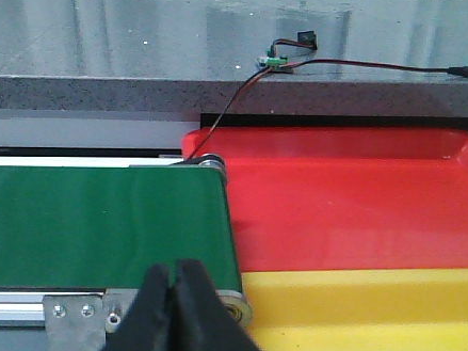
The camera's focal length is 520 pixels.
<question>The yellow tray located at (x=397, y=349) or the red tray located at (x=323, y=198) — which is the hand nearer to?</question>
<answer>Given the yellow tray located at (x=397, y=349) and the red tray located at (x=323, y=198), the closer one to the gripper is the yellow tray.</answer>
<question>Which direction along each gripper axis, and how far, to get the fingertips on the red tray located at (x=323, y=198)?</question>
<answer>In gripper coordinates, the offset from the fingertips to the red tray located at (x=323, y=198) is 5.7 inches to the right, 5.7 inches down and 14.7 inches forward.</answer>
